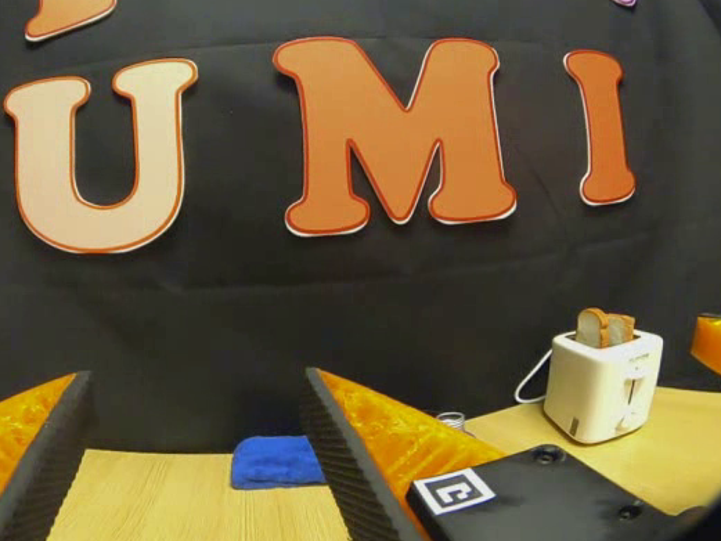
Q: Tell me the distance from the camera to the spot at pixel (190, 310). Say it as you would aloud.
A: fifty-eight centimetres
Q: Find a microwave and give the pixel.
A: not in the image
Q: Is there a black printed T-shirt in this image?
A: no
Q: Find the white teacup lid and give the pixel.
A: white teacup lid not visible
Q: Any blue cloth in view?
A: yes
